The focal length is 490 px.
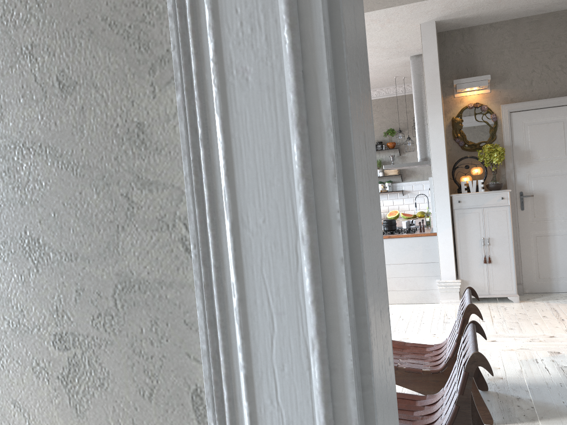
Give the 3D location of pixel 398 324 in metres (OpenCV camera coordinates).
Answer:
(0.98, 1.17, 5.13)

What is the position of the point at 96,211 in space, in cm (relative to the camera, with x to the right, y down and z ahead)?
(-29, 0, 68)

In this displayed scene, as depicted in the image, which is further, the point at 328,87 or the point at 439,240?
the point at 439,240

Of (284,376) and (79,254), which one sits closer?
(284,376)

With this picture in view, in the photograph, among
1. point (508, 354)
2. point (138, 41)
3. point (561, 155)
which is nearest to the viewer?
point (138, 41)

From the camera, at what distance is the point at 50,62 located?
2.27 feet

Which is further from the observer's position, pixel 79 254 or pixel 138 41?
pixel 79 254

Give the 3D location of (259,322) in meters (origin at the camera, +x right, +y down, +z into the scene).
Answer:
(-0.05, 0.13, 0.60)

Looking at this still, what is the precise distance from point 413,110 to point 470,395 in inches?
302

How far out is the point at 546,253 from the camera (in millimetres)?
5843

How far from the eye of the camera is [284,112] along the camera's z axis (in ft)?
1.87

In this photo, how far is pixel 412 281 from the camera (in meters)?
5.95

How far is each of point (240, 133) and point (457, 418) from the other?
6.27ft

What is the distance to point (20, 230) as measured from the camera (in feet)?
2.38

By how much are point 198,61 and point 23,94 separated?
30 centimetres

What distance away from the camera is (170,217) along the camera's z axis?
25.6 inches

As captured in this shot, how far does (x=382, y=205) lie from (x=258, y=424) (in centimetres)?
888

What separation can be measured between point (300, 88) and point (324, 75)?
1.2 inches

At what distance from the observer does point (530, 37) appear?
5.78 m

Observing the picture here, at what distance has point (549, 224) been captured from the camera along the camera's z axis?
5817 millimetres

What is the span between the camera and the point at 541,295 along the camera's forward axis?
19.1ft

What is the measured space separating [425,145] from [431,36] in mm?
1784

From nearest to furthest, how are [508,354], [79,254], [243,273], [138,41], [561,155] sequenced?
[243,273]
[138,41]
[79,254]
[508,354]
[561,155]
